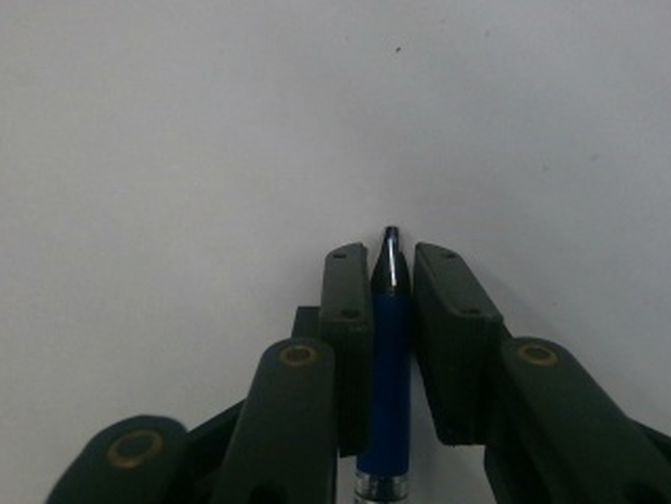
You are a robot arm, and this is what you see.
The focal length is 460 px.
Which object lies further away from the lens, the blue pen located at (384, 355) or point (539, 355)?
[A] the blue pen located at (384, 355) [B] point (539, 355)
[A] the blue pen located at (384, 355)
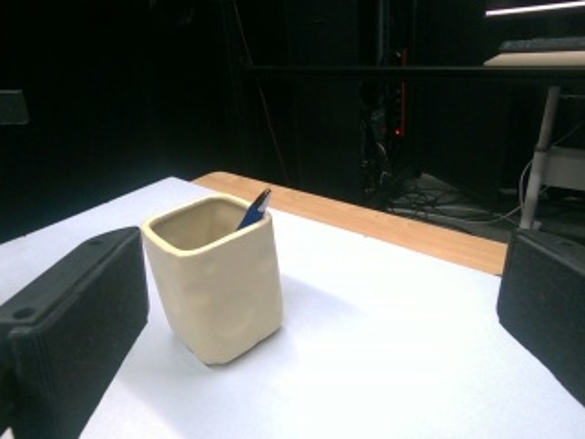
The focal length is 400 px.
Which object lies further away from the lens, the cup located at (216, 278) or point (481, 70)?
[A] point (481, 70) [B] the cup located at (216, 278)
[A] point (481, 70)
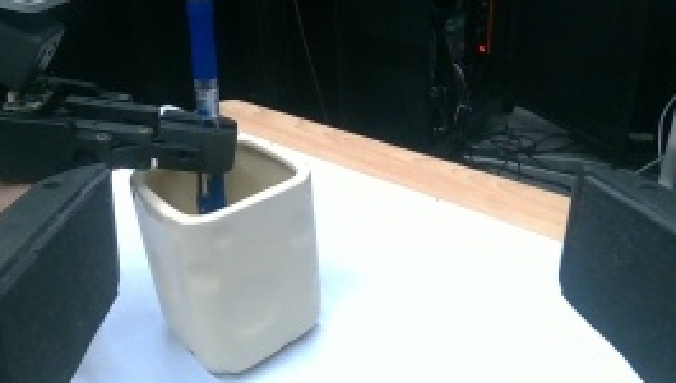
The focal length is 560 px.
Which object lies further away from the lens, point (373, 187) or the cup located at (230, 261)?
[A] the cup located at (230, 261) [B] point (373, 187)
[B] point (373, 187)
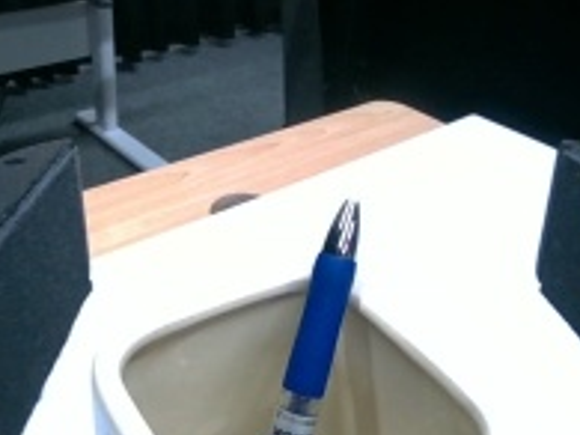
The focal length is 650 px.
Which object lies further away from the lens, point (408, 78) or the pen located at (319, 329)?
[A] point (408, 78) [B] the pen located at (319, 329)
[A] point (408, 78)
